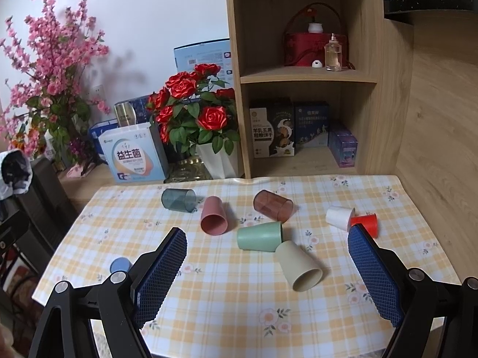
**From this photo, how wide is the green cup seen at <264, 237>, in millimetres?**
roughly 61 millimetres

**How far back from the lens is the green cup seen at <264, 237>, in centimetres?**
roughly 47.5 centimetres

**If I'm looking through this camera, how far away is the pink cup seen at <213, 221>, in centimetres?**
roughly 57.7 centimetres

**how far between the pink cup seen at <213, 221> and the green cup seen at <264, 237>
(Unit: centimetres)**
roughly 16.9 centimetres

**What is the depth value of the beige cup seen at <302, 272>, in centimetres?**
roughly 38.0 centimetres

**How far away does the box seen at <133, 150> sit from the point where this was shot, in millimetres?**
roughly 762 millimetres

